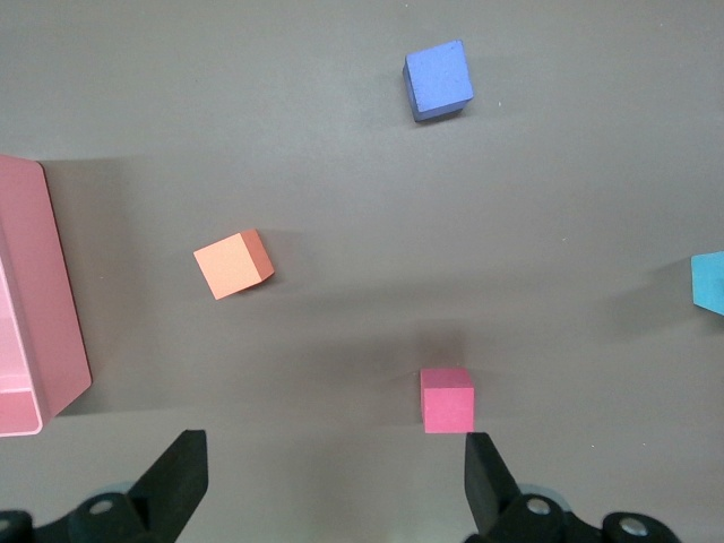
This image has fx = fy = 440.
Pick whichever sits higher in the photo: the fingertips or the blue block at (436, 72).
the blue block at (436, 72)
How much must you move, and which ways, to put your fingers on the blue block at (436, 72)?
8.2 cm to the right, 24.4 cm up and 30.4 cm forward
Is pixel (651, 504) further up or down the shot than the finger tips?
down
